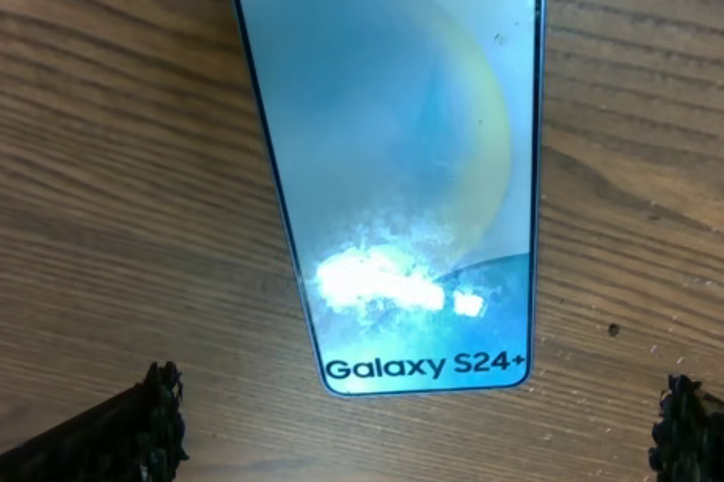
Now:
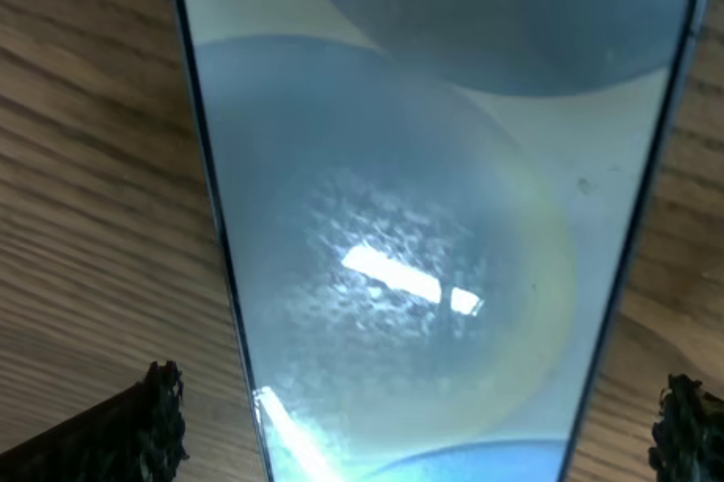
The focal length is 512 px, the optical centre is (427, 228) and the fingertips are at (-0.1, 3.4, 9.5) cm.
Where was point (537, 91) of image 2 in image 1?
out of view
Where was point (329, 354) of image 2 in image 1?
[346, 203]
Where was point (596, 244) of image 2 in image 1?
[515, 80]
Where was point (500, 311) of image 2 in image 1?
[462, 148]
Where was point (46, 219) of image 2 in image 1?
[132, 132]
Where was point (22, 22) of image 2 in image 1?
out of view
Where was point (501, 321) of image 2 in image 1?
[464, 155]
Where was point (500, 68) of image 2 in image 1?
out of view
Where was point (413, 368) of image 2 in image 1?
[407, 205]
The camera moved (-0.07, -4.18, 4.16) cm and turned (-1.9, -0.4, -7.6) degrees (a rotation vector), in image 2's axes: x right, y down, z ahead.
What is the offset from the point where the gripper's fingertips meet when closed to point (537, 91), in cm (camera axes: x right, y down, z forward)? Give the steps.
Match in image 1: out of view, so can't triangulate
Estimated depth ≈ 7.7 cm
Right of the camera = (x - centre x) · depth / focal length = (537 - 427) · 7.7 / 512 = 1.7 cm
Down from the camera = (y - centre y) · depth / focal length = (91 - 228) · 7.7 / 512 = -2.1 cm
Offset = (right, down, depth) - fingertips = (1.7, -2.1, 7.7) - (-0.1, 3.4, 9.5) = (1.8, -5.5, -1.8) cm
Between the fingers? no
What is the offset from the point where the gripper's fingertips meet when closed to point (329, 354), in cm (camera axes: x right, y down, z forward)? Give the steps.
Match in image 1: (346, 203)
Lens distortion: small
Without the rotation = (346, 203) rotated by (1.9, 0.4, 7.6) degrees = (355, 176)
Shift in y = 176 - 354 = -178 px
Pixels from centre = 176 - 228 = -52 px
Depth = (focal length · move down - pixels from centre · move ahead) / shift = (512 · (-4.18) - (-52) · 4.16) / (-178) = (-2140.16 - (-216.32)) / (-178) = -1923.84 / (-178) = 10.8 cm
Right of the camera = (x - centre x) · depth / focal length = (329 - 427) · 10.8 / 512 = -2.1 cm
Down from the camera = (y - centre y) · depth / focal length = (354 - 228) · 10.8 / 512 = 2.7 cm
Offset = (right, down, depth) - fingertips = (-2.1, 2.7, 10.8) - (-0.1, 3.4, 9.5) = (-2.0, -0.7, 1.3) cm
Between the fingers? maybe
